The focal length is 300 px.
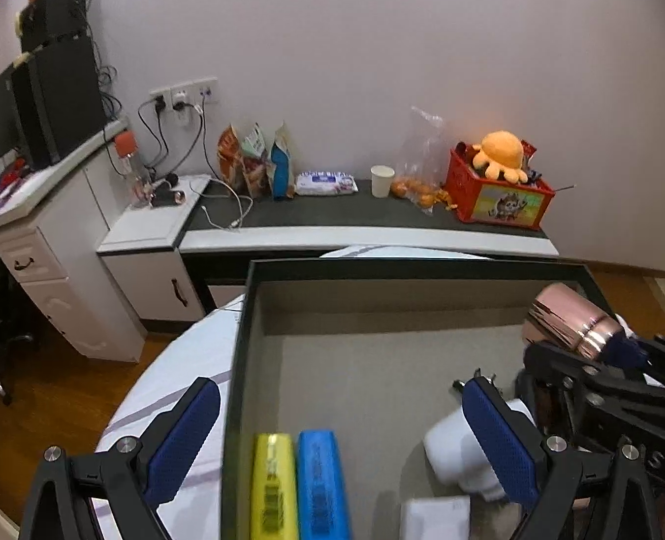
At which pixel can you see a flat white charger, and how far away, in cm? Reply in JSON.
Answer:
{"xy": [434, 536], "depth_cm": 10.2}

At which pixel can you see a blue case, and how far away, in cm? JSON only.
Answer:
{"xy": [321, 514], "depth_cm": 11.8}

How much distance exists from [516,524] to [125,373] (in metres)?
1.211

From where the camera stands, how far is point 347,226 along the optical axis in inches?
32.73

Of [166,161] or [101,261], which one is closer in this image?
[101,261]

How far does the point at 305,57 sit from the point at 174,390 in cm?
91.2

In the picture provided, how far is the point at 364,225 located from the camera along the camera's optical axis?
841mm

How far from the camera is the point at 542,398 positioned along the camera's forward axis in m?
0.160

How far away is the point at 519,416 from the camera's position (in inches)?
2.89

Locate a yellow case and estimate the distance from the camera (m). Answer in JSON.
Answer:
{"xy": [274, 516], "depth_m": 0.116}

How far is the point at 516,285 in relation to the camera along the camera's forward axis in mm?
212

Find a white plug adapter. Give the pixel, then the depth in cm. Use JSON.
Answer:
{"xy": [449, 450], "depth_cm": 11.9}

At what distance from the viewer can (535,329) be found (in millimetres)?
140

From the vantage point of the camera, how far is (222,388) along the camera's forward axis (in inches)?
7.28

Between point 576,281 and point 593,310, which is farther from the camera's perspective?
point 576,281

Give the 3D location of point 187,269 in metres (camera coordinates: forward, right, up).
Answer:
(0.817, -0.425, 0.007)

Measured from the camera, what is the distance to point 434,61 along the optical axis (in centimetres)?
73.1

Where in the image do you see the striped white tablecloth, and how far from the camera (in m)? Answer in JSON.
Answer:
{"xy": [169, 364], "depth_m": 0.198}

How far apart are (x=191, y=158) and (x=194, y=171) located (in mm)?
53

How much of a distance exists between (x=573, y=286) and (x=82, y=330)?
4.031 feet

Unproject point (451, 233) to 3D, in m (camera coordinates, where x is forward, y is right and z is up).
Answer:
(0.833, 0.344, 0.110)

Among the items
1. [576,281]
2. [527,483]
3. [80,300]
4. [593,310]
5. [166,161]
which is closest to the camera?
[527,483]
